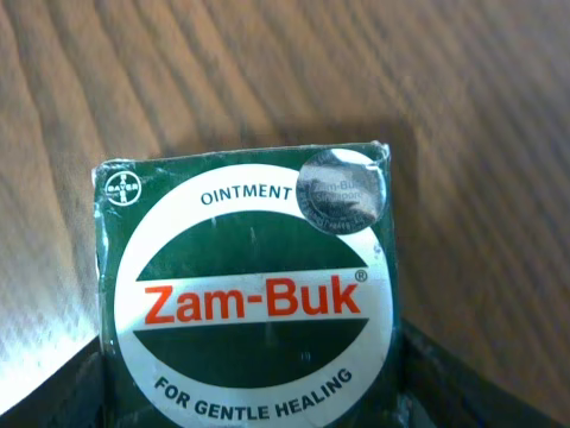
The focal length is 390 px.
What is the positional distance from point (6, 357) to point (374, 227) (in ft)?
0.330

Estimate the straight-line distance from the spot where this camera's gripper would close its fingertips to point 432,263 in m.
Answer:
0.053

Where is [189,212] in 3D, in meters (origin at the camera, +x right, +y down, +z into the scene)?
(-0.020, 0.000, 0.077)

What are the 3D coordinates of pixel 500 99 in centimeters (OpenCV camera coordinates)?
(5.6, -3.0, 10.7)

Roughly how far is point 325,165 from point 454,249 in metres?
0.046

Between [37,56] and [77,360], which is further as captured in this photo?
[37,56]

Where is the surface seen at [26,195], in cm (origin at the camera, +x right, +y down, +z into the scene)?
(-7.2, -0.5, 9.9)

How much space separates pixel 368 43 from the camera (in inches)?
4.20

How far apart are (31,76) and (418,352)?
12.0 centimetres

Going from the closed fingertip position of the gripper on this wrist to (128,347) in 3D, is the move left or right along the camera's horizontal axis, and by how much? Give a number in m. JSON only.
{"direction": "left", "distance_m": 0.020}

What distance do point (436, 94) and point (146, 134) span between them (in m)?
0.078

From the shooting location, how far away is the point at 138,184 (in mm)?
78

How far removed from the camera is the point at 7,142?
10.0 centimetres

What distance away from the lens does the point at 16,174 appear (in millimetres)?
100

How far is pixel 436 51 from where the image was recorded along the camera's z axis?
0.352ft

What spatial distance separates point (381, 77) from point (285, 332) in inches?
2.82

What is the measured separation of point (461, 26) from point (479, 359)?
0.087m

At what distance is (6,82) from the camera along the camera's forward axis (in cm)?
10.1

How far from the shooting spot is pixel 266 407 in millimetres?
74

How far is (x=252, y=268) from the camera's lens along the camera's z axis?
0.249ft

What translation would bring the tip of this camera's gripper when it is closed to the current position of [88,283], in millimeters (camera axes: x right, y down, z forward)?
(-42, -16, 4)

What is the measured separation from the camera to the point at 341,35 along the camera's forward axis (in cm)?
10.7

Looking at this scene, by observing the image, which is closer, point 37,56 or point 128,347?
point 128,347

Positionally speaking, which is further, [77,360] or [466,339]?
[466,339]
